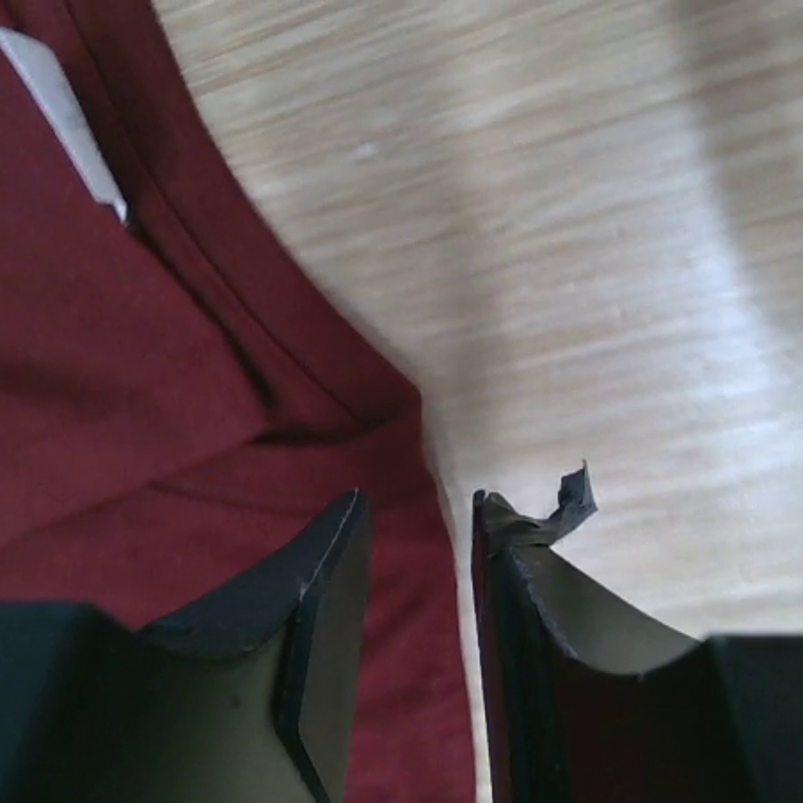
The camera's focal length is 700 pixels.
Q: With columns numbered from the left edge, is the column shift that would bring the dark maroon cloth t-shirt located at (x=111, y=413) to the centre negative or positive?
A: positive
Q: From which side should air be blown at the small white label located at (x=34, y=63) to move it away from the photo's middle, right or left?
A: right
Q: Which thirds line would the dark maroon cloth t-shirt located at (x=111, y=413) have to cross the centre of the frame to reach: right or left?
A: right
